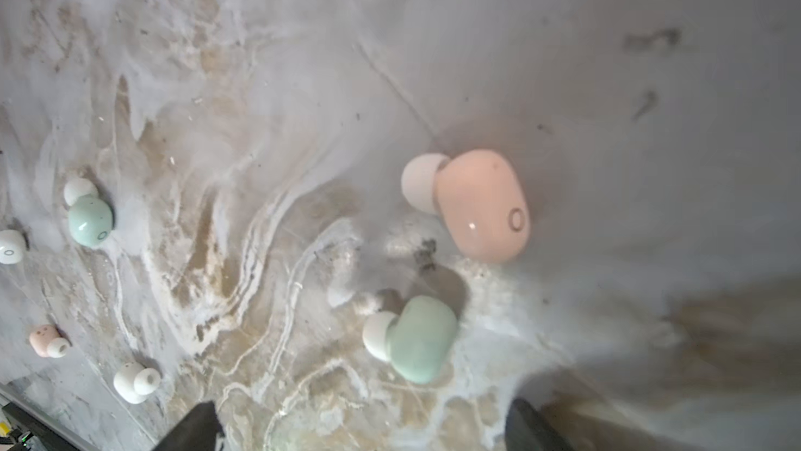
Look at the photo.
Operator: In the camera image, which one lacks the other on its right side: the white earbud seen at (8, 241) or the pink earbud seen at (469, 189)?
Robot: the pink earbud
Operator: To grab the white earbud seen at (8, 241), should the operator jog the gripper to the right or left, as seen in the camera image?
Robot: left
